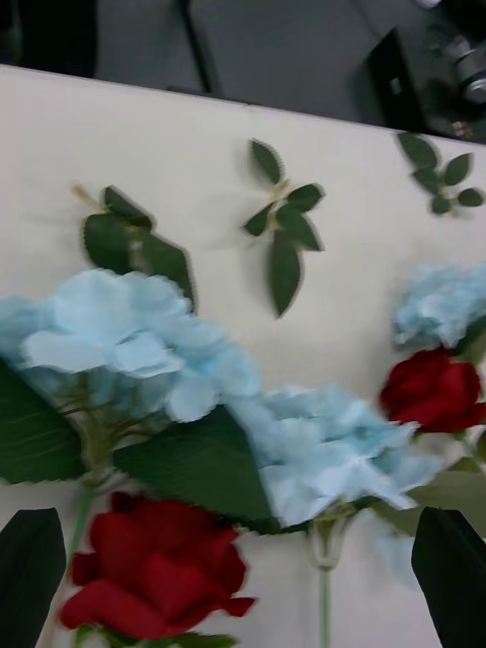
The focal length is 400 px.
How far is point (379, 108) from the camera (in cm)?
207.0
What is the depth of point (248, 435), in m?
0.215
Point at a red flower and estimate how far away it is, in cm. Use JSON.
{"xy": [152, 572], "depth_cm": 18.5}
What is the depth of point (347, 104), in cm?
193.1
